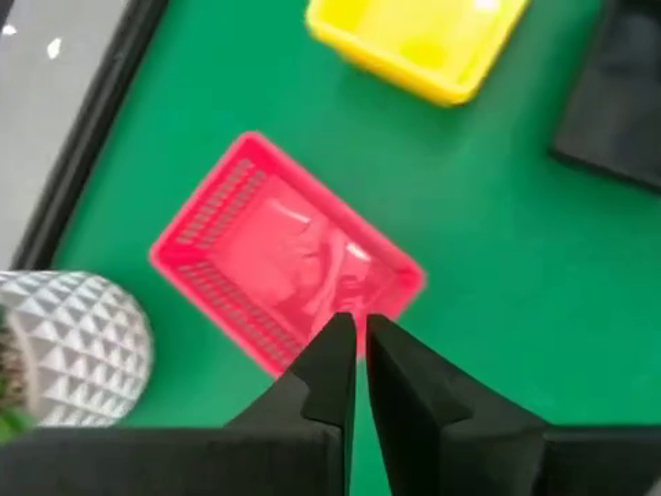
Estimate the camera's range to the white plant pot seen at column 46, row 343. (in inches) Reply in plain English.
The white plant pot seen at column 46, row 343 sits about 9.7 inches away.
Along the viewing direction, how far away is pixel column 609, row 24? (in inches) Reply in plain English.
Estimated at 11.6 inches.
what depth is pixel column 43, row 347 at
(in inches) Reply in plain English.
Roughly 9.6 inches from the viewpoint.
What's the distance from my viewpoint to pixel column 249, row 465? (in inches) Reply in plain English.
Pixel column 249, row 465 sits about 1.4 inches away.
please estimate depth for pixel column 287, row 166
(in inches) Reply in plain English.
11.3 inches, roughly.
Pixel column 423, row 321: more than 7 inches from the lens or not?
yes
What depth does the camera see pixel column 69, row 363 at? (in inches) Reply in plain English.
Somewhere near 10.3 inches.
